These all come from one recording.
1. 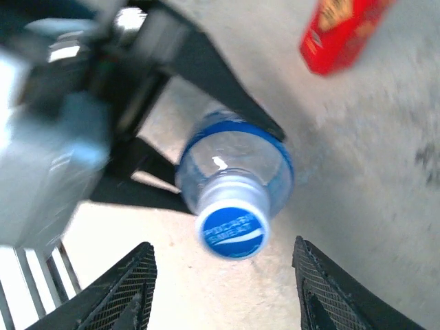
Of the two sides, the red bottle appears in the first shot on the right.
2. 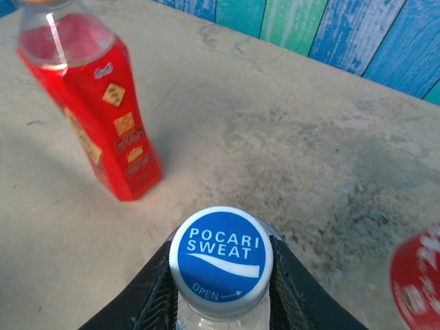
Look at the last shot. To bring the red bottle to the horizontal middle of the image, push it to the right.
